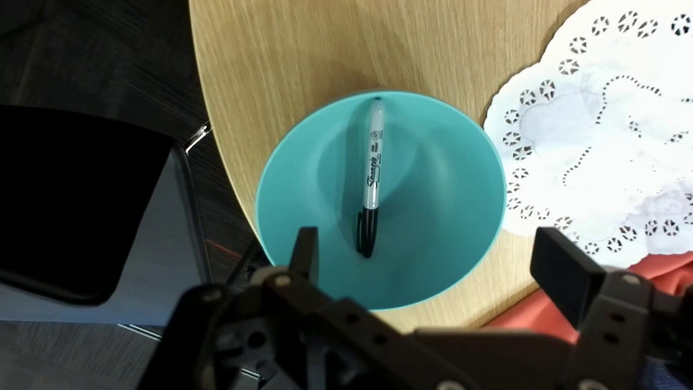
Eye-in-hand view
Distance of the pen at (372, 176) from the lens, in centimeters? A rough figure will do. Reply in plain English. The depth of the pen at (372, 176) is 28 centimeters.
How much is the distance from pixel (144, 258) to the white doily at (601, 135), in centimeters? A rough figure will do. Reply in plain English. A string stretched from pixel (144, 258) to the white doily at (601, 135) would measure 63 centimeters.
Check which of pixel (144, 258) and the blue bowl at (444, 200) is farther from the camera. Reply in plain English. Out of pixel (144, 258) and the blue bowl at (444, 200), the one further from the camera is pixel (144, 258).
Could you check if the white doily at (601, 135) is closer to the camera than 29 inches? yes
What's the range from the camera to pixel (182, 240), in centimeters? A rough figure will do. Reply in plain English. The distance between the lens and pixel (182, 240) is 62 centimeters.
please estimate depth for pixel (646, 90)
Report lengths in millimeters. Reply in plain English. Measured from the camera, pixel (646, 90) is 307 millimeters away.
